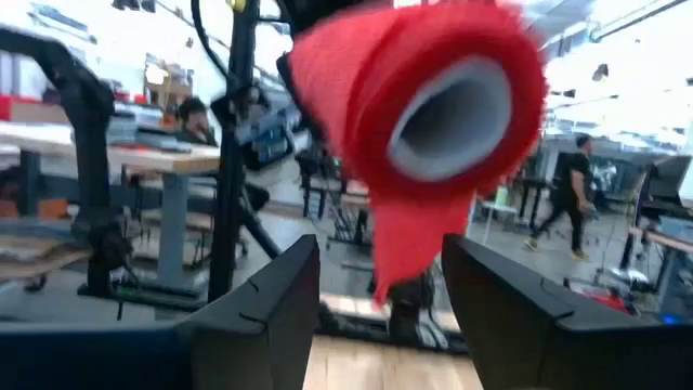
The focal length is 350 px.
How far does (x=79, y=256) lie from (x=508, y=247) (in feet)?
13.728

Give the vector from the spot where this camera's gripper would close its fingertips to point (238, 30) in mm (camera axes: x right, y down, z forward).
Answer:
(-195, -299, 493)

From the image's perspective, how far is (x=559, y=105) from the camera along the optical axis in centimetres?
446.2

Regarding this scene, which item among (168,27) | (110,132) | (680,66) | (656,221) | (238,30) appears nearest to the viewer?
(238,30)

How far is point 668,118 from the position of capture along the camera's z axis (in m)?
3.843

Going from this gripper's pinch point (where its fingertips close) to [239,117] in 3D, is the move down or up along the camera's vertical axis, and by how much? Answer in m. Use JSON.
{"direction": "up", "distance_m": 0.069}

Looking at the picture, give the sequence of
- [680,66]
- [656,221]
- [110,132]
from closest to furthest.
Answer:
1. [110,132]
2. [656,221]
3. [680,66]

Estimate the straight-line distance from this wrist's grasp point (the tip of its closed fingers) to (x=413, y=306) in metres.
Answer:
0.594

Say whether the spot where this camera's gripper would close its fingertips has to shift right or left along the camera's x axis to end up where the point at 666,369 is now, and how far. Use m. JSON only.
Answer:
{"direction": "right", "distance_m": 0.026}

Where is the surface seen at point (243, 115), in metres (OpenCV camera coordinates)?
(-0.069, -0.052, 0.234)

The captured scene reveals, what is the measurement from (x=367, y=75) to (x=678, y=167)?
4.384 m

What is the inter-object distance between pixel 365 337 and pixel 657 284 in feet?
11.886

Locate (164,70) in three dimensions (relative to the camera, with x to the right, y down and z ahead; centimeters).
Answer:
(-224.0, -150.3, 428.0)

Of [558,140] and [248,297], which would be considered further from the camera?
[558,140]

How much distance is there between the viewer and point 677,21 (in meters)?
3.278

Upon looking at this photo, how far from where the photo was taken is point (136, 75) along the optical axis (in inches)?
172.08

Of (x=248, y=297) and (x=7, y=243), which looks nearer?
(x=248, y=297)

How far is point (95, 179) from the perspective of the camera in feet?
2.086

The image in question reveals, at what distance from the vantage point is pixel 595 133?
427.9cm

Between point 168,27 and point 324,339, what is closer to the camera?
point 324,339

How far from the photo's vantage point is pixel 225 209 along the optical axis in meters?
0.639

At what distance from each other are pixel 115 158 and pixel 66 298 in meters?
1.366

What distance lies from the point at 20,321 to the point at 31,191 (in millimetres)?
755

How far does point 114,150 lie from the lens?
1238 mm

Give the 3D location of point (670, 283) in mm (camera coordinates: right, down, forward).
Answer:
(2664, 743, 2821)

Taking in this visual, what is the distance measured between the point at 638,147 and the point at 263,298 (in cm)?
530.3

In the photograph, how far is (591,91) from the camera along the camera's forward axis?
422.4 centimetres
